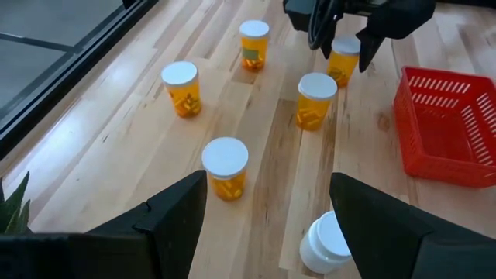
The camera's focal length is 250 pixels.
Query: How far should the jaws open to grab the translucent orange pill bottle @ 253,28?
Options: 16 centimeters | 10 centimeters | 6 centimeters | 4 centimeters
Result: 4 centimeters
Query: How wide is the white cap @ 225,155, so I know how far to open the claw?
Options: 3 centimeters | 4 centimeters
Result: 4 centimeters
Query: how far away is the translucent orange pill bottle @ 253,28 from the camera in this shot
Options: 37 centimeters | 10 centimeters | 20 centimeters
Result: 37 centimeters
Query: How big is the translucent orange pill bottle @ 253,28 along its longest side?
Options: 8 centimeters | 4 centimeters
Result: 8 centimeters
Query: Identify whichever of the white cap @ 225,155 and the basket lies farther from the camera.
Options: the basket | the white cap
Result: the basket
